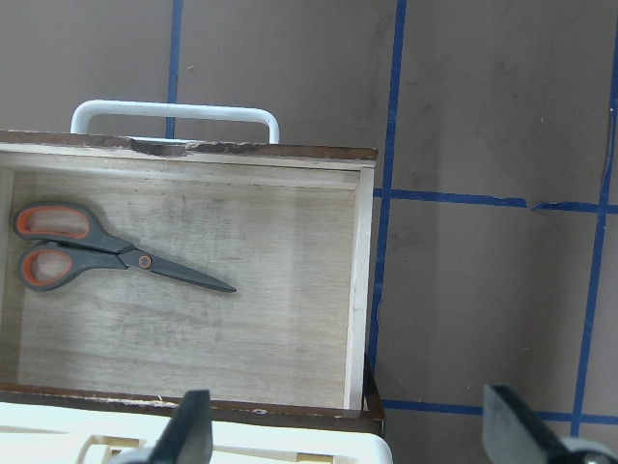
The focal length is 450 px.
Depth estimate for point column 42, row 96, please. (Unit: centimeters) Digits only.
49.5
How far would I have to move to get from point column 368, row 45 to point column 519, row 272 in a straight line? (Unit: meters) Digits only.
0.297
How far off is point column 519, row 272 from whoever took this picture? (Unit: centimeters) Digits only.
49.4
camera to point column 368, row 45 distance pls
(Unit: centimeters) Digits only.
48.1
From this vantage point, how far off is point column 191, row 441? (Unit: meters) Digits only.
0.123
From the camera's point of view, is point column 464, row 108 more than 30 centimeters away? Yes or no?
yes
